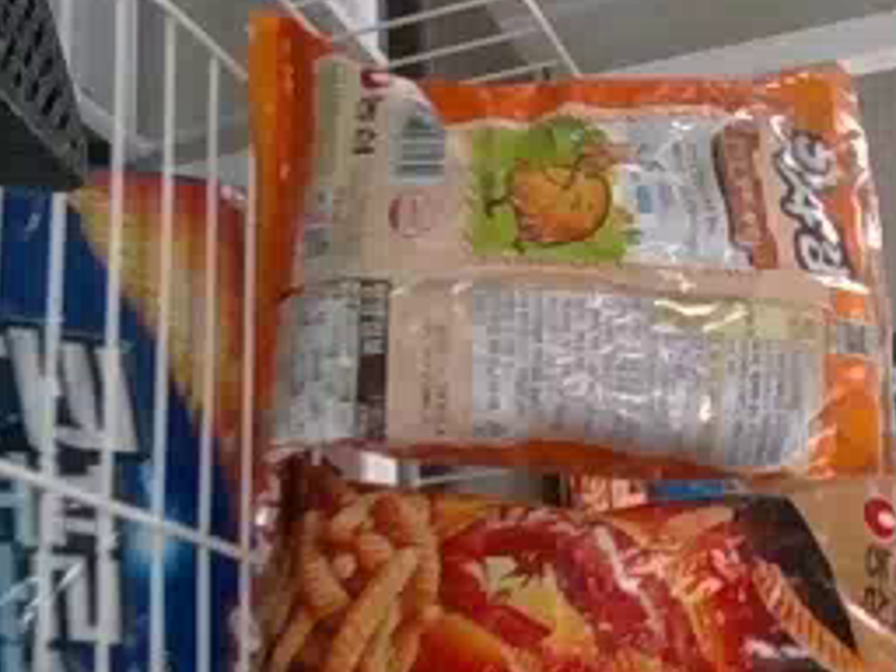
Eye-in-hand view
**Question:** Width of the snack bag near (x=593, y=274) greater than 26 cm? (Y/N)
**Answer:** N

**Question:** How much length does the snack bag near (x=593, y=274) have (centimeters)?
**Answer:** 20.8 cm or so.

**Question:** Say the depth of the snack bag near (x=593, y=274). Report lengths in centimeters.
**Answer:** Somewhere near 43.5 cm.

